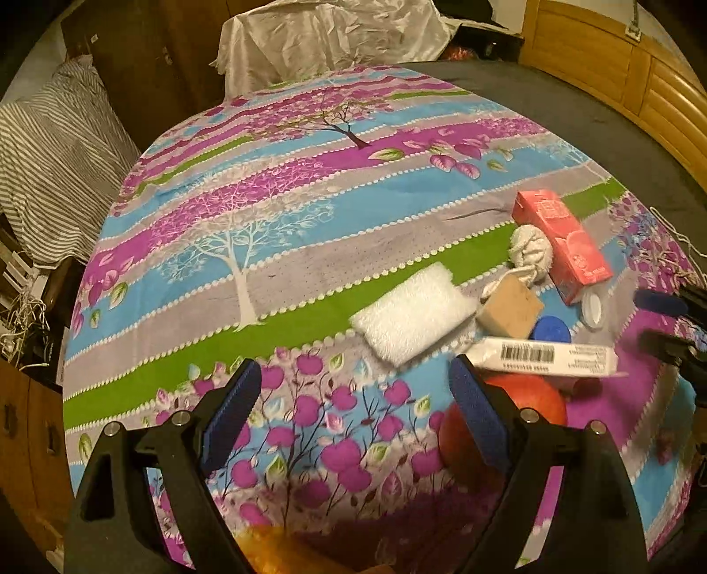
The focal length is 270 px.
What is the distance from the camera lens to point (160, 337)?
0.199m

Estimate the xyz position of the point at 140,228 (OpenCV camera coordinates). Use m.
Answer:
(-0.322, -0.096, 0.301)

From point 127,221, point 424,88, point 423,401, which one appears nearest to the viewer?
point 423,401

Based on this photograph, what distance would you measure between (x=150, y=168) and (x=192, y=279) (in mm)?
447

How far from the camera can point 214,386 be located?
0.566 feet

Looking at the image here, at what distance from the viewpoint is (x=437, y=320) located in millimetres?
166

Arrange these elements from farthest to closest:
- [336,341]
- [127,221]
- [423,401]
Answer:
[127,221]
[336,341]
[423,401]

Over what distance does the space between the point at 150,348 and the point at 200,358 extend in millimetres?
64

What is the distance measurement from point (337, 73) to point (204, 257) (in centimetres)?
86.3

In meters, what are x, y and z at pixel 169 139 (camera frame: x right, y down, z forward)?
(-0.519, -0.428, 0.529)

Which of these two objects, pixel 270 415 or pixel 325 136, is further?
pixel 325 136

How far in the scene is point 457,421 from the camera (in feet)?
0.384

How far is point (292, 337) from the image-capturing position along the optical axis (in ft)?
0.629

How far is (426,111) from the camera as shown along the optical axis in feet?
1.380

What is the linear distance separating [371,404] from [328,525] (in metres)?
0.085

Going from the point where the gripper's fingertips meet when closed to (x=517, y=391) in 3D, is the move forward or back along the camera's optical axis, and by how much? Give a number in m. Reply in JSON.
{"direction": "back", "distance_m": 0.028}

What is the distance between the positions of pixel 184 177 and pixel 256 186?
0.184 meters

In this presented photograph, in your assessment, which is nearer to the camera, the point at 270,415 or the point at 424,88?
the point at 270,415

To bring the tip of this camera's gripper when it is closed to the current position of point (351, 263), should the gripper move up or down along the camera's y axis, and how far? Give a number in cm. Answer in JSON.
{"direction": "up", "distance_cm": 6.0}

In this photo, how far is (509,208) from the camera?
0.251 m

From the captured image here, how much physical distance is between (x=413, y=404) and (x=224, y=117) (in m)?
0.763

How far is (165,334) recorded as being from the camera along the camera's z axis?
201 mm

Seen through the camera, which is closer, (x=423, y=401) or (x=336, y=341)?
(x=423, y=401)

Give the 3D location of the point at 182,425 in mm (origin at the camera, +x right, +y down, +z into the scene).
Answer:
(-51, 39, 61)

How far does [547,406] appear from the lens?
3.74 inches

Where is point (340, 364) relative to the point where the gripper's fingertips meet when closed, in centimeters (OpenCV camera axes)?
(-1.0, 1.3, 4.6)

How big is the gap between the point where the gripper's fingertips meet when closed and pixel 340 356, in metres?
0.051
